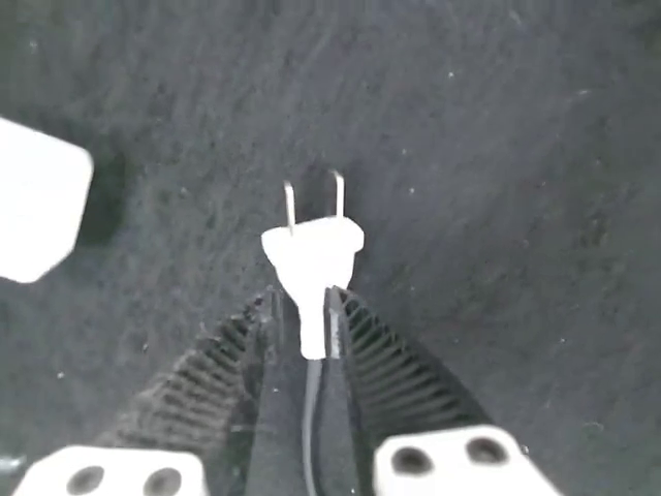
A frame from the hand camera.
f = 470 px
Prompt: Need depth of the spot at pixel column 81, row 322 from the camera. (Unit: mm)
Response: 128mm.

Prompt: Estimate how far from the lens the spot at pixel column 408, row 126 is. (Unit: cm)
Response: 11.8cm.

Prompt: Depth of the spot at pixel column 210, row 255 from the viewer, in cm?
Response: 12.5cm.

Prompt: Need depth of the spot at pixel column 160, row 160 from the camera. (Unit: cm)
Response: 11.7cm.

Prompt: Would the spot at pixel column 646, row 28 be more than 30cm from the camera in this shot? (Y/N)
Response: N.

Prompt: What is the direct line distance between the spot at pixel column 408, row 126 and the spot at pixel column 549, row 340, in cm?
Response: 7.7cm.

